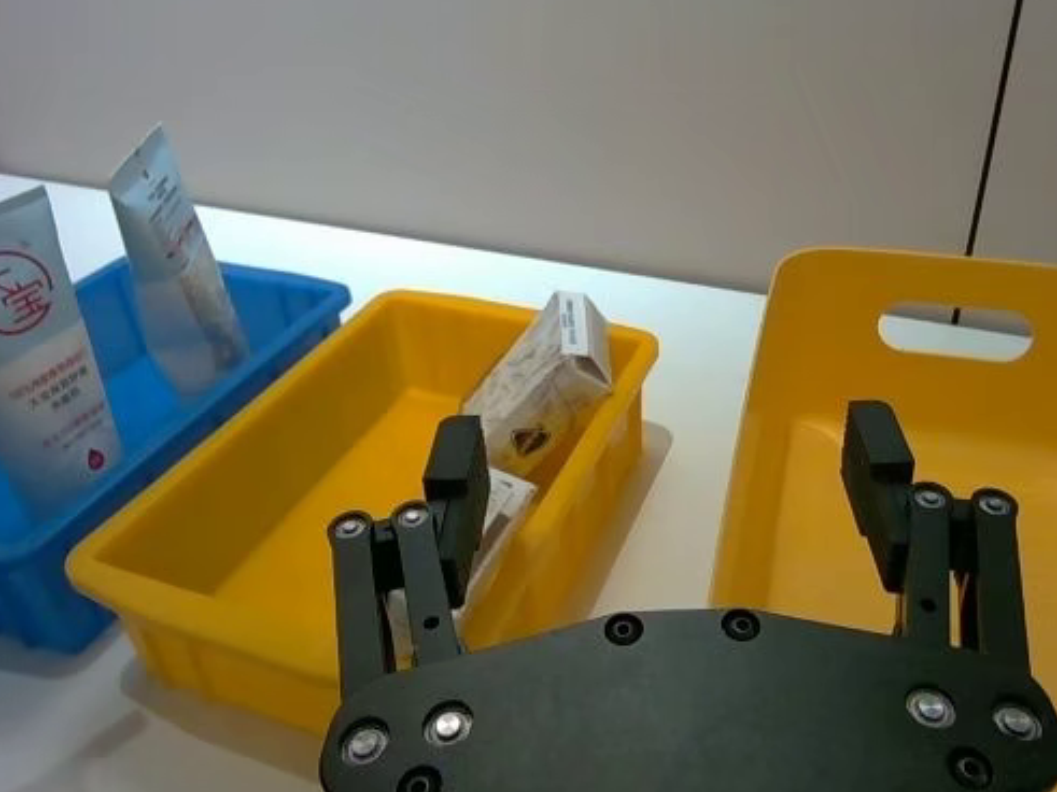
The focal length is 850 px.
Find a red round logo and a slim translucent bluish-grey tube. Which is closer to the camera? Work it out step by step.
Red round logo: pixel (9, 293), depth ≈ 36.5 cm
Slim translucent bluish-grey tube: pixel (173, 255), depth ≈ 44.4 cm
Compare the depths: 36.5 < 44.4
Closer: red round logo
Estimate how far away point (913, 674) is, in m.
0.11
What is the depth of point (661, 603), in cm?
40.7
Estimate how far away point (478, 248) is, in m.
0.73
